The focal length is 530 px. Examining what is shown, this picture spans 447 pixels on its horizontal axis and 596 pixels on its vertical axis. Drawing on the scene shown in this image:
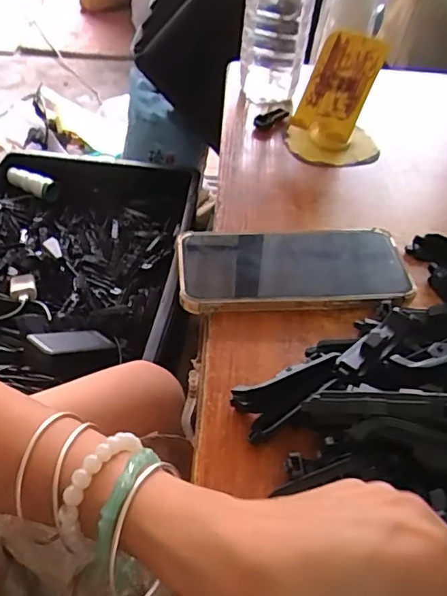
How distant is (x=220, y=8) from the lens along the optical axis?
3.120 ft

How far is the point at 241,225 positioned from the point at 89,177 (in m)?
0.708

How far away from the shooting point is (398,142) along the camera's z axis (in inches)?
32.19

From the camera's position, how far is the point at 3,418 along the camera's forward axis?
0.233 m

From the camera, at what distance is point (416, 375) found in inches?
11.71

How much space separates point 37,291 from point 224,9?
0.562m

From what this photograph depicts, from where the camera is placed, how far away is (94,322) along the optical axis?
2.666ft

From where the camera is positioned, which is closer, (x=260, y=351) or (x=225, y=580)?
(x=225, y=580)

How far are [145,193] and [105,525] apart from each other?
0.936 m

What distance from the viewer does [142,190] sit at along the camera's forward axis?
3.527ft

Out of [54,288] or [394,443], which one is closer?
[394,443]

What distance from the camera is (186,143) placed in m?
1.117

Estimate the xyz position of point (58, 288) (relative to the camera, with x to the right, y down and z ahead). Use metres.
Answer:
(-0.281, -0.015, 0.890)

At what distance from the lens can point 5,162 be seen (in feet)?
3.547

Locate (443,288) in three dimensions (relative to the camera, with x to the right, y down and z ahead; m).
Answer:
(0.160, -0.006, 0.402)

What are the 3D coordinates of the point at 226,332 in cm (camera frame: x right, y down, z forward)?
(0.1, 2.4, 36.5)

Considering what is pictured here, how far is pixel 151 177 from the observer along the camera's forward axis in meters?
1.073

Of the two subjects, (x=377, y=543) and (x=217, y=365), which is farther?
(x=217, y=365)

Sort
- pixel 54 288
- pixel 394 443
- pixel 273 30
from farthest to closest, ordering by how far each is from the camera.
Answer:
1. pixel 54 288
2. pixel 273 30
3. pixel 394 443

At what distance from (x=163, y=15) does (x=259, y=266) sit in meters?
0.833

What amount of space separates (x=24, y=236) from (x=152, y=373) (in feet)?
1.972

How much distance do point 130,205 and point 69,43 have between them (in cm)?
171.0

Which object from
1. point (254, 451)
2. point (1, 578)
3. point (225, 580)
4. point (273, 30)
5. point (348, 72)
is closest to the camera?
point (225, 580)
